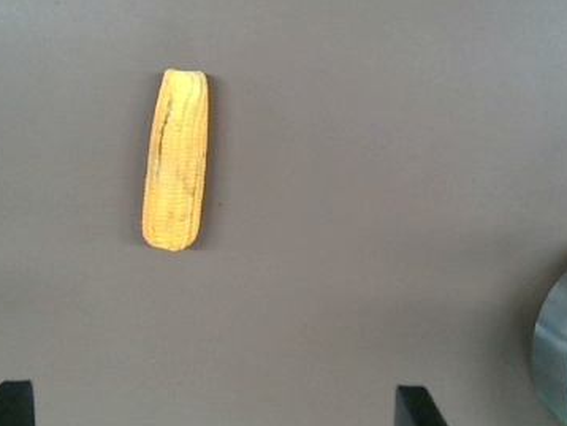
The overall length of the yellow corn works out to 151 mm.
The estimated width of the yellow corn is 46 mm.
